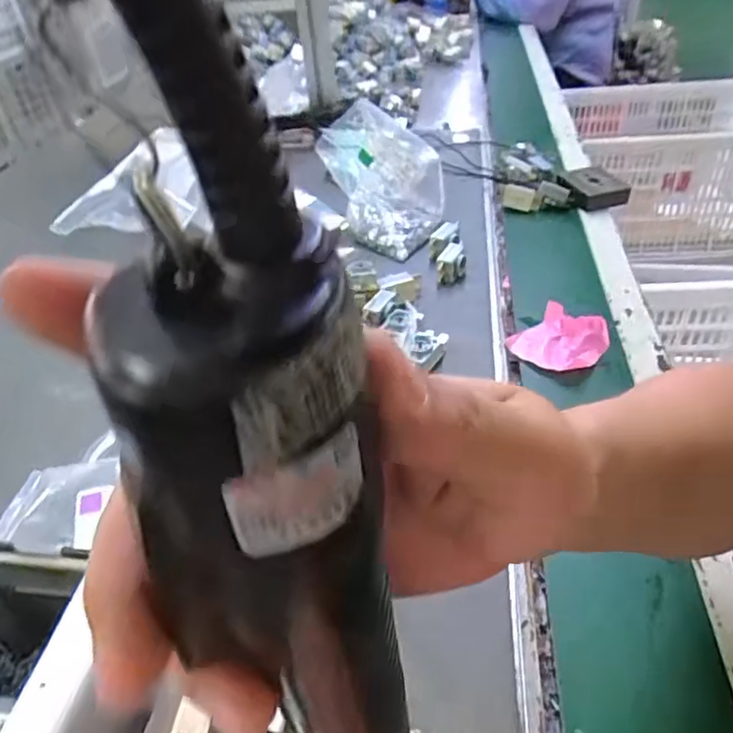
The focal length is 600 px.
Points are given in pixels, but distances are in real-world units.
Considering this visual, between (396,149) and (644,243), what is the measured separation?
1.036m

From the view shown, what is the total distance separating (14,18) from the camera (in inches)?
81.71

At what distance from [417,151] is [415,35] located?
2.579 ft

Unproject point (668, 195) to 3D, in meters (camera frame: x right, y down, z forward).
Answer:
(0.727, -0.411, 1.447)

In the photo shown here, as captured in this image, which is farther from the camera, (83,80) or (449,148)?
(83,80)

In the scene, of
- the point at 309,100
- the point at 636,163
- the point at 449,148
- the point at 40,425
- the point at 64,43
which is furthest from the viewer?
the point at 64,43

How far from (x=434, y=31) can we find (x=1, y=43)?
1586 millimetres

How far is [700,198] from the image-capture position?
1.442m

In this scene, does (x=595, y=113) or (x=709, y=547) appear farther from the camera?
(x=595, y=113)

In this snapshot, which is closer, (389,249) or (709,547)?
(709,547)

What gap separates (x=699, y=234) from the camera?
58.38 inches

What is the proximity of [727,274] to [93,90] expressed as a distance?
2216 millimetres

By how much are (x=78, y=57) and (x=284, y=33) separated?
1478 mm

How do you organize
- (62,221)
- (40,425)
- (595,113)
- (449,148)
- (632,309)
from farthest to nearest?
(595,113) > (449,148) > (62,221) > (632,309) > (40,425)

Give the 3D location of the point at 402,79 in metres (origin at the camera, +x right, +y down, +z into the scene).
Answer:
(0.075, -0.602, 1.259)

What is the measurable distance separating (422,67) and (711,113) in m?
1.025

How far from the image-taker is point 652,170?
1410 millimetres

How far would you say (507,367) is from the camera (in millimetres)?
603

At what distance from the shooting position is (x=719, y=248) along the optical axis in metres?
1.505

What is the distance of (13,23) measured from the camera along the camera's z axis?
2.078m

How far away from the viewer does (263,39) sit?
114.3 cm

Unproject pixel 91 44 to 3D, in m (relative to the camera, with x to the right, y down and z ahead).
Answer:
(-0.974, -1.139, 2.126)

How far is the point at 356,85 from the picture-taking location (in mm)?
1120
